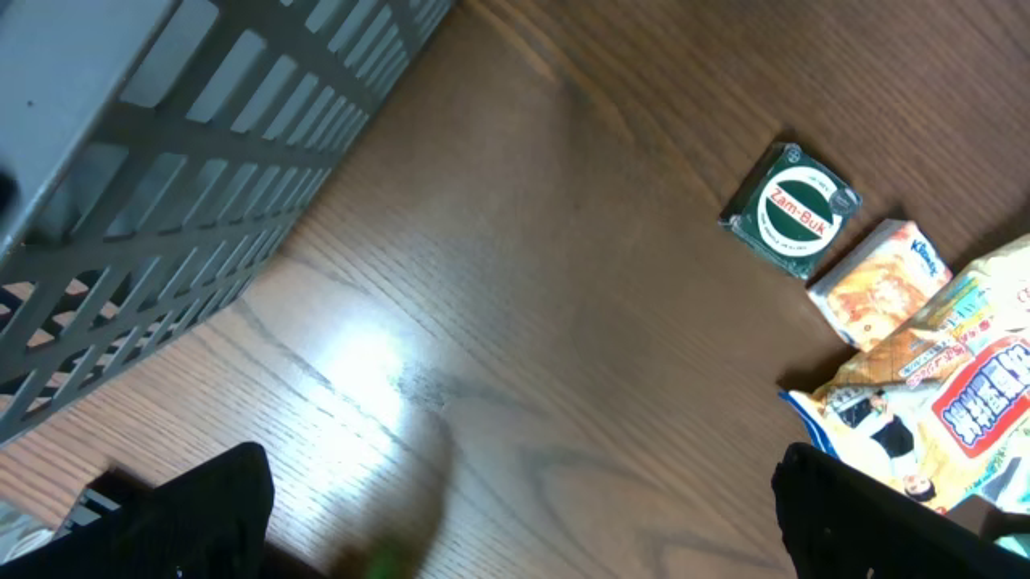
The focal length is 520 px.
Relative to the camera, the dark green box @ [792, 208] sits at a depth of 32.7cm.
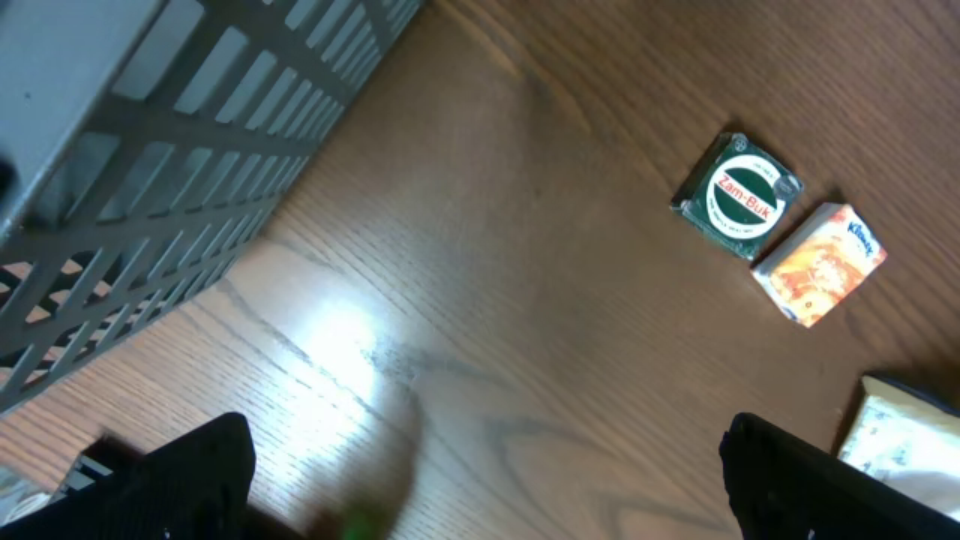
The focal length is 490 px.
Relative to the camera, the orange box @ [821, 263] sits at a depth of 33.0cm.
